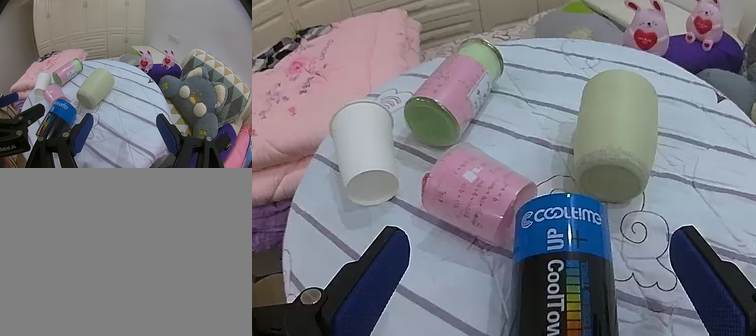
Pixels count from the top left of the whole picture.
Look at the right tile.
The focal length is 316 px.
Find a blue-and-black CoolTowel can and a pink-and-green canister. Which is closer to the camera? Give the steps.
Blue-and-black CoolTowel can: pixel (566, 283), depth ~ 15.2 cm
Pink-and-green canister: pixel (455, 88), depth ~ 30.5 cm
Depths: 15.2 < 30.5
Closer to the camera: blue-and-black CoolTowel can
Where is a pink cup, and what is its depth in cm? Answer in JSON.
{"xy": [477, 193], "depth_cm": 21.3}
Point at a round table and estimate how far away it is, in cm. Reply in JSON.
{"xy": [698, 160], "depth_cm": 28.8}
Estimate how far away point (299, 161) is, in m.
0.65
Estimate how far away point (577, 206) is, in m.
0.19
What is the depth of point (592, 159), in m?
0.23
